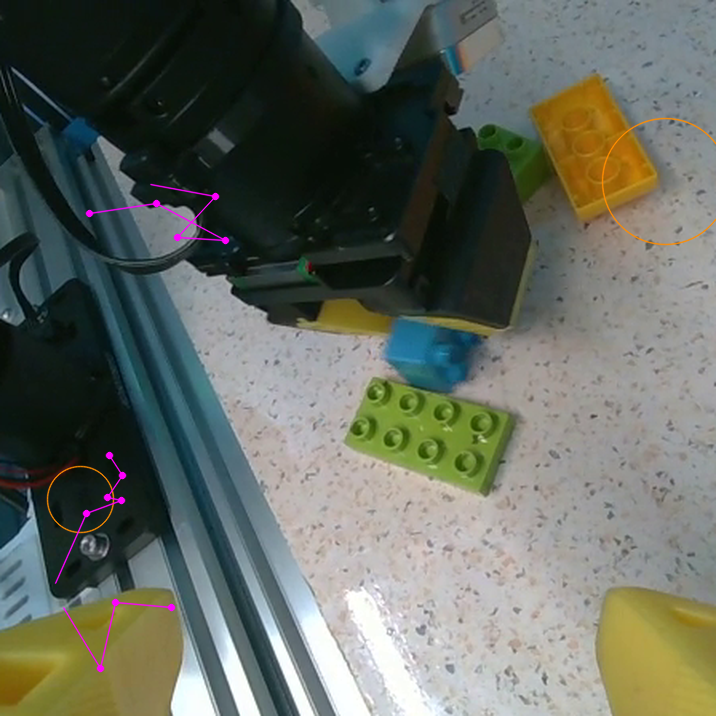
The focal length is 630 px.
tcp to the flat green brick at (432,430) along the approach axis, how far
14.5 cm
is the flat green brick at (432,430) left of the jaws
no
